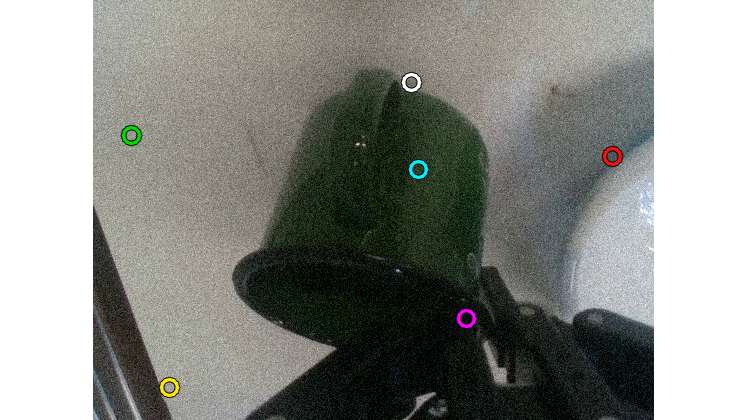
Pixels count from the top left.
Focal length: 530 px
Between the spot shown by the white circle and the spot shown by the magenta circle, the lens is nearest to the spot shown by the magenta circle.
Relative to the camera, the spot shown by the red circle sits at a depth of nine inches.
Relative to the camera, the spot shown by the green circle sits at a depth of twelve inches.
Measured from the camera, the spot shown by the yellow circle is seventeen inches away.
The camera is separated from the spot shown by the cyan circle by six inches.
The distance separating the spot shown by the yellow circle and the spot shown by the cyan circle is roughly fifteen inches.
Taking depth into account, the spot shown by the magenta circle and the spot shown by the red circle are five inches apart.
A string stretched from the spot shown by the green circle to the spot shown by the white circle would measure seven inches.
